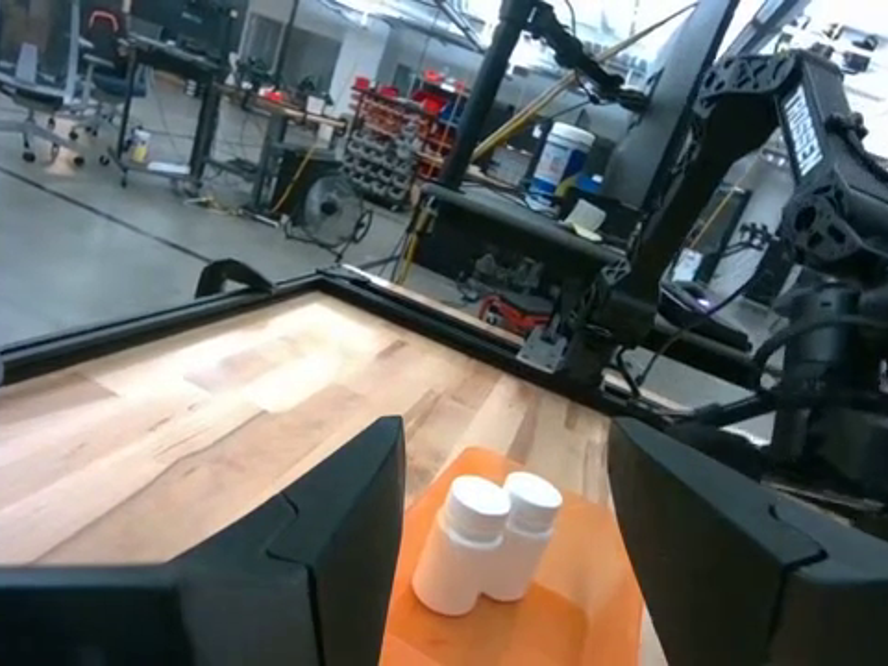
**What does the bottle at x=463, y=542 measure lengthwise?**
Around 79 millimetres.

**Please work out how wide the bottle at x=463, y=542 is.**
Around 38 millimetres.

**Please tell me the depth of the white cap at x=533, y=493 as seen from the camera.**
Around 356 millimetres.

